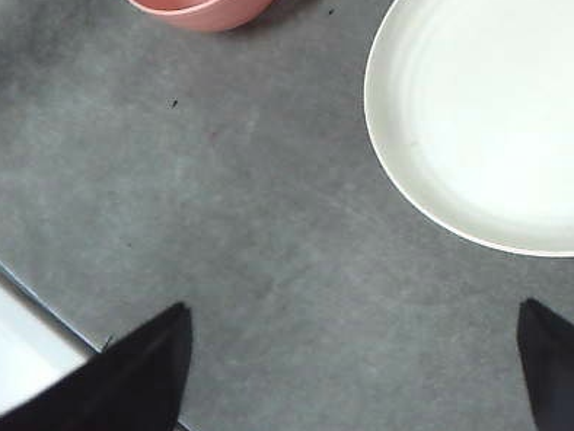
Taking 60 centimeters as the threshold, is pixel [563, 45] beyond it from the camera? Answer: No.
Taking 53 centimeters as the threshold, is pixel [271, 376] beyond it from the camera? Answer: No.
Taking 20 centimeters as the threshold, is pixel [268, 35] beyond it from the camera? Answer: Yes.
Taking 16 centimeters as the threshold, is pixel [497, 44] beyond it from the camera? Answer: Yes.
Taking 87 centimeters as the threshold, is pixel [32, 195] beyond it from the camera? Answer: No.
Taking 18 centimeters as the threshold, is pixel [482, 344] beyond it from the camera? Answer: Yes.
